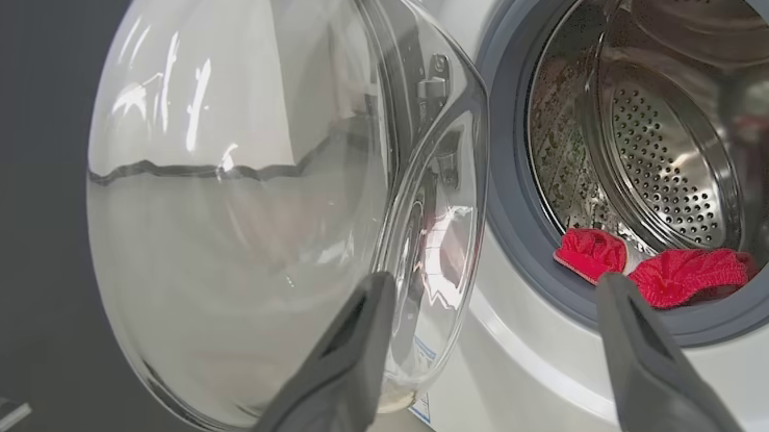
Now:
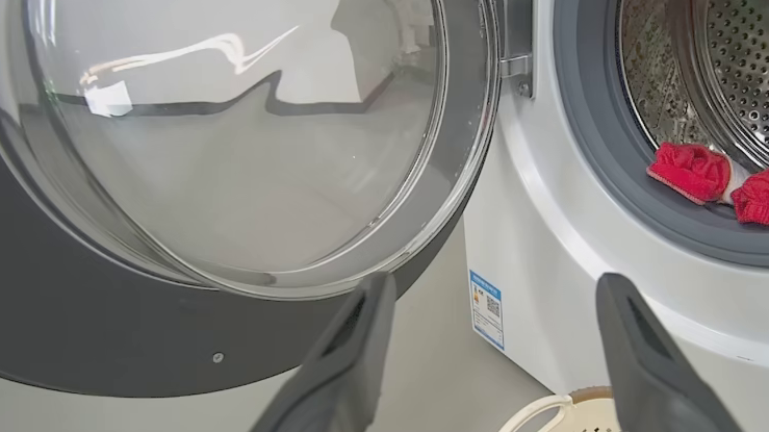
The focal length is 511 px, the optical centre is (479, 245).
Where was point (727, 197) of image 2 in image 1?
[625, 279]
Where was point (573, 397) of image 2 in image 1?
out of view
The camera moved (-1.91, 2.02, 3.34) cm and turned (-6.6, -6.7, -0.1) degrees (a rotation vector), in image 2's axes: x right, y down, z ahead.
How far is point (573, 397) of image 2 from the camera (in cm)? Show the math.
Same point in image 1: out of view, so can't triangulate
Depth ≈ 50.8 cm
